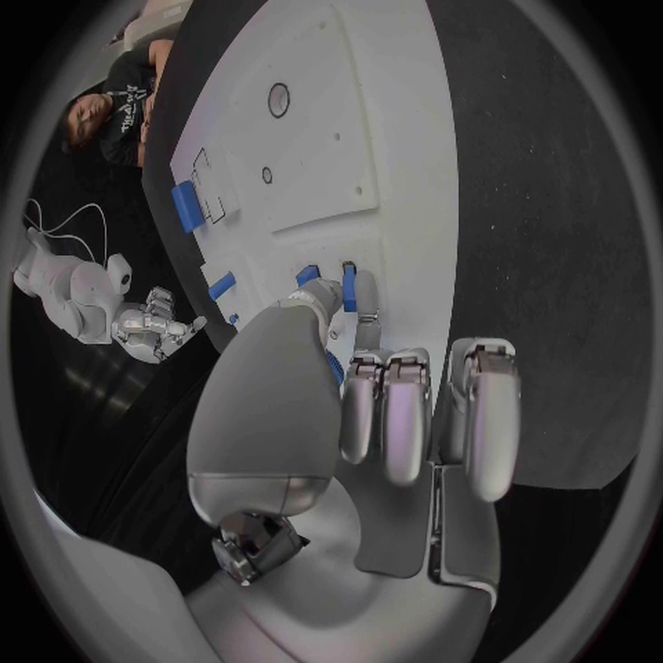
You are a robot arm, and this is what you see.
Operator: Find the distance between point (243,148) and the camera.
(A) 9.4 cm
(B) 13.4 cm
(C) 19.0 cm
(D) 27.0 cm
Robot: (B) 13.4 cm
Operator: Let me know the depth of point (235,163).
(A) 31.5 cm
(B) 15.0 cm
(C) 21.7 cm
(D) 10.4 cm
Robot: (B) 15.0 cm
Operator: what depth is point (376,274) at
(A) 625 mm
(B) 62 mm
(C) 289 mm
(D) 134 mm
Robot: (D) 134 mm
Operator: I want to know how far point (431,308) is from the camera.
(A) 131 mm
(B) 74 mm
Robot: (A) 131 mm
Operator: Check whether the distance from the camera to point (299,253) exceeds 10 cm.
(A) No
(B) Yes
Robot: (B) Yes
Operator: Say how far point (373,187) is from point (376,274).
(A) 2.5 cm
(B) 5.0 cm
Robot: (B) 5.0 cm
